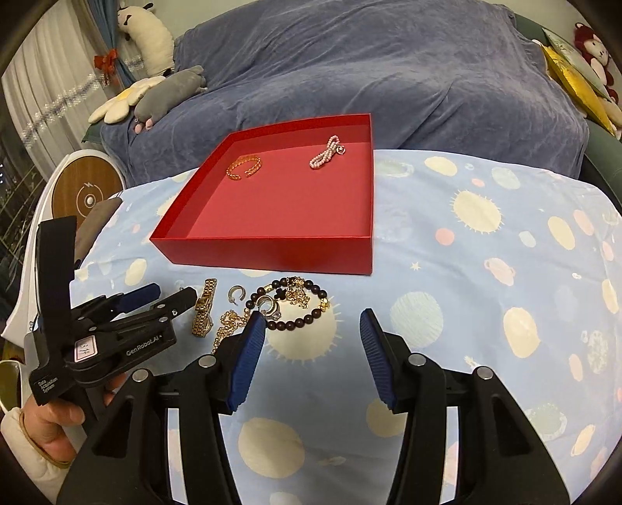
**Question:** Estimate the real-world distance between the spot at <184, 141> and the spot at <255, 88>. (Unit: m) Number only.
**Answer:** 0.356

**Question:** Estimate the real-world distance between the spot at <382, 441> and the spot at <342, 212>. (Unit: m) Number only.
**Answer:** 0.221

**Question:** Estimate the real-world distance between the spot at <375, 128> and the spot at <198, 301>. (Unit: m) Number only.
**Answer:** 0.673

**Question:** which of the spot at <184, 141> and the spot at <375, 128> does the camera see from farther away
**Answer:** spot at <184, 141>

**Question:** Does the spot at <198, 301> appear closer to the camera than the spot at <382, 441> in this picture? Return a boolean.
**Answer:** False

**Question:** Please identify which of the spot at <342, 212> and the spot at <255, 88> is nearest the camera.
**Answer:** spot at <342, 212>

